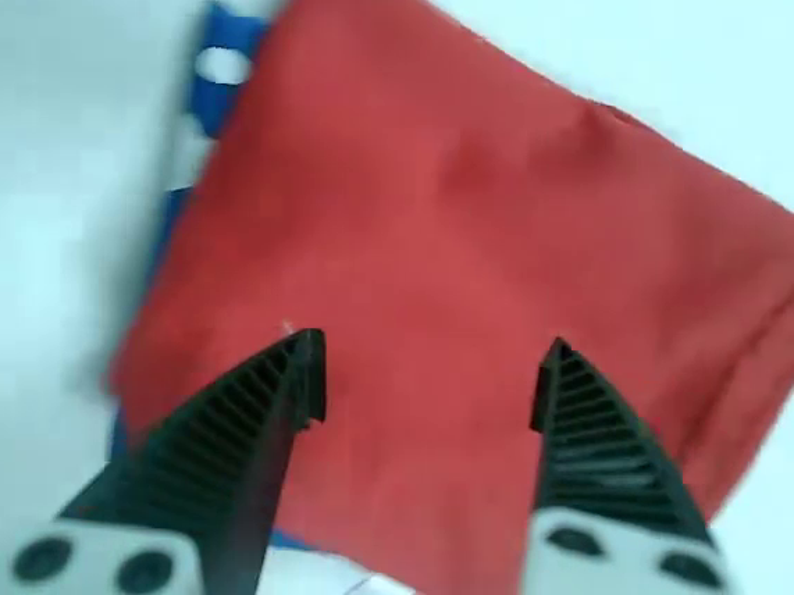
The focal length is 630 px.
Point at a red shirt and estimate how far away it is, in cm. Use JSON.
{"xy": [460, 220], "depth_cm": 19.3}
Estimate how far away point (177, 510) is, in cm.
8.4
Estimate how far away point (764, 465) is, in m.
0.240
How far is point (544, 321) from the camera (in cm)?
20.8
